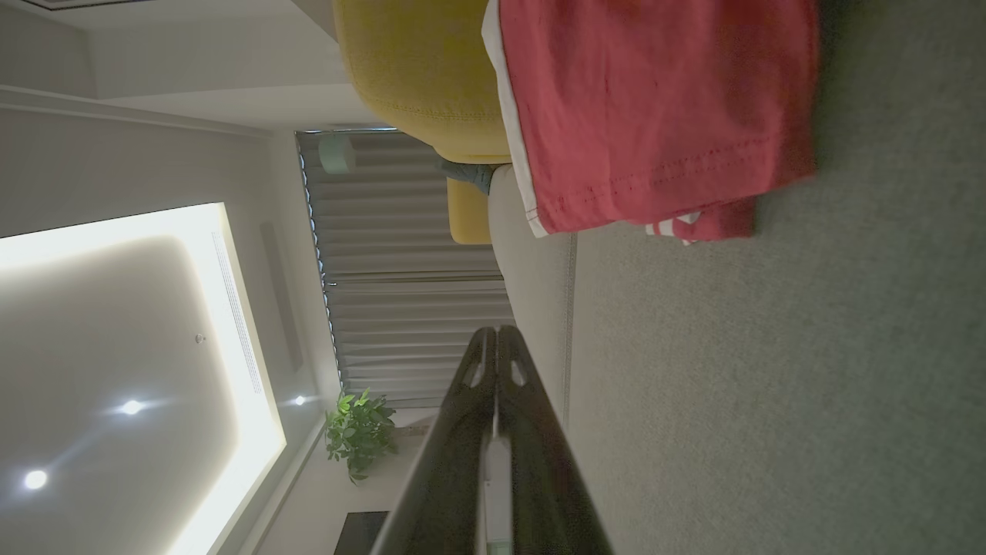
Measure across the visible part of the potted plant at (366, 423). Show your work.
Physical span ~ 67.2 cm
Endpoints: (329, 455), (387, 407)
Span in the image = sqrt((387 - 329)**2 + (455 - 407)**2) = 75 px
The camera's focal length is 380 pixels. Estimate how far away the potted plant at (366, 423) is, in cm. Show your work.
Distance from the camera = focal length * physical span / span in the image = 380 * 67.2 / 75 = 340.5 cm
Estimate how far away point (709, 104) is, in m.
0.123
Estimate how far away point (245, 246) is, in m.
3.139
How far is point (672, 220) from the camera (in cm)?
16.5
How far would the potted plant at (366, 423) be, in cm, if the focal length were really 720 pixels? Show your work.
Distance from the camera = focal length * physical span / span in the image = 720 * 67.2 / 75 = 645.1 cm
